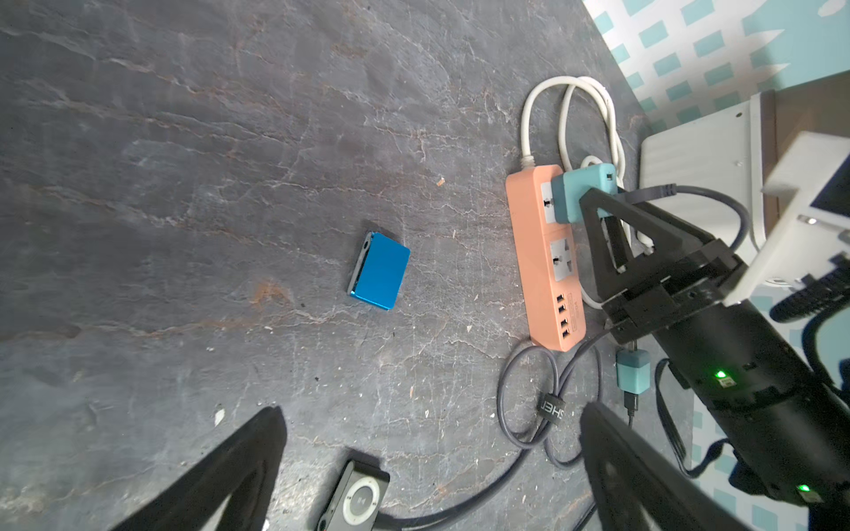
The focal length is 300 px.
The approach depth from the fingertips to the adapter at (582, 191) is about 179 mm.
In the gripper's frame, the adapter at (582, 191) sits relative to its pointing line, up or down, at 23 mm up.
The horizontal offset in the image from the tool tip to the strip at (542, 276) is 100 mm right.
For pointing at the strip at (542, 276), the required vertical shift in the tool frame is down.
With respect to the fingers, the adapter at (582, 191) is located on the right.
